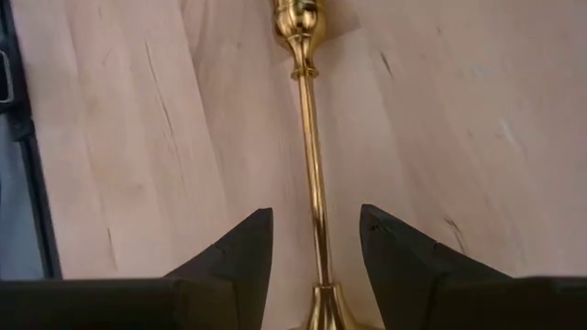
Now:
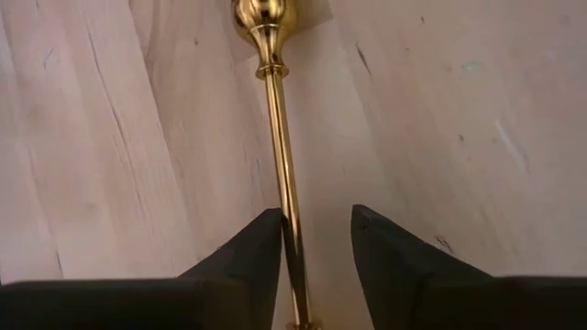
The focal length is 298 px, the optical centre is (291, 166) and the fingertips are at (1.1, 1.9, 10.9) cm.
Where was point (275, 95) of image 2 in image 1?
[307, 96]
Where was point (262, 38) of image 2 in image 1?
[297, 46]
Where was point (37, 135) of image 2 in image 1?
[93, 125]
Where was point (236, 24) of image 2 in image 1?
[275, 33]
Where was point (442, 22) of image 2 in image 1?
[456, 33]
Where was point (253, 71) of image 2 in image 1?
[289, 72]
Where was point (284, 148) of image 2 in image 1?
[314, 148]
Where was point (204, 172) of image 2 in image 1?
[242, 159]
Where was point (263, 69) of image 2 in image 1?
[297, 71]
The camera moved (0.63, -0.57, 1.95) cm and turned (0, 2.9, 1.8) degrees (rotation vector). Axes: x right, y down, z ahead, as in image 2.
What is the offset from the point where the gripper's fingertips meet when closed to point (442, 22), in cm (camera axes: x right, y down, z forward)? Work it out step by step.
Same point in image 1: (456, 33)
Lens distortion: small, but there's too little parallax to triangulate reliably
Depth by eye ≈ 10.8 cm
Right of the camera ≈ 5.6 cm
Down from the camera ≈ -5.3 cm
Offset = (right, down, depth) - fingertips = (5.6, -5.3, 10.8) - (1.1, 1.9, 10.9) = (4.5, -7.2, -0.1) cm
Is that point where the fingertips would close? no
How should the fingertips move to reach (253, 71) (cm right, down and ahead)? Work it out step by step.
Same point in image 1: (289, 72)
Lens distortion: small
Corrected for the turn = (289, 72) rotated by (0, -2.9, -1.8) degrees = (271, 72)
Shift in x = 271 - 253 = 18 px
Pixels from centre = 271 - 291 = -20 px
Depth = (focal length × move right - pixels from centre × move ahead) / shift = (298 × 0.63 - (-20) × 1.95) / 18 = (187.74 - (-39)) / 18 = 226.74 / 18 = 12.6 cm
Right of the camera = (x - centre x) × depth / focal length = (253 - 291) × 12.6 / 298 = -1.6 cm
Down from the camera = (y - centre y) × depth / focal length = (71 - 166) × 12.6 / 298 = -4.0 cm
Offset = (right, down, depth) - fingertips = (-1.6, -4.0, 12.6) - (1.1, 1.9, 10.9) = (-2.7, -5.9, 1.7) cm
Is that point where the fingertips would close? no
